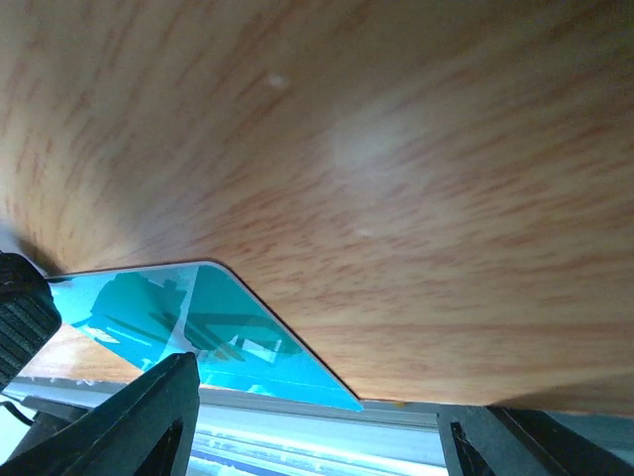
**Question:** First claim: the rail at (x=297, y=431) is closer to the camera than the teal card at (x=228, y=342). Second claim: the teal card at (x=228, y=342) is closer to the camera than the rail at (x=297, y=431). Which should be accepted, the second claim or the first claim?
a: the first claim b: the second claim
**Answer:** b

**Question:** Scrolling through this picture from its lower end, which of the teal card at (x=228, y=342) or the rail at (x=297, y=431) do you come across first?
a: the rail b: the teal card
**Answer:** a

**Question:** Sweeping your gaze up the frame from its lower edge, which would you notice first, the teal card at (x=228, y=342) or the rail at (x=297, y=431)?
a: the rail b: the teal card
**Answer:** a

